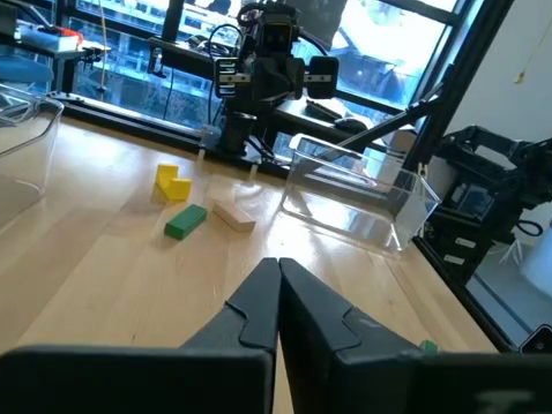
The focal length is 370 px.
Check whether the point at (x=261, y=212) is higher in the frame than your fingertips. Yes.
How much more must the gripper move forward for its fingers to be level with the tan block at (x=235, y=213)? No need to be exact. About 0.40 meters.
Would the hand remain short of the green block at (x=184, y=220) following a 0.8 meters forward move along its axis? No.
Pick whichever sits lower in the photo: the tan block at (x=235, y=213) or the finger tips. The finger tips.
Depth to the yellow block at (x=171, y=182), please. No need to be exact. About 0.54 meters.
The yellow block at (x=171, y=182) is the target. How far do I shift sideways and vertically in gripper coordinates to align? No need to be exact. Left by 0.11 meters, down by 0.09 meters.
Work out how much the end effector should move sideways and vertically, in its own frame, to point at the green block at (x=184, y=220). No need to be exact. Left by 0.09 meters, down by 0.12 meters.
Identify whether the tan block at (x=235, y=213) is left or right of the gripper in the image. Left.
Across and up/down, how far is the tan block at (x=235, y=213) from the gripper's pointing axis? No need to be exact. Left by 0.02 meters, down by 0.13 meters.
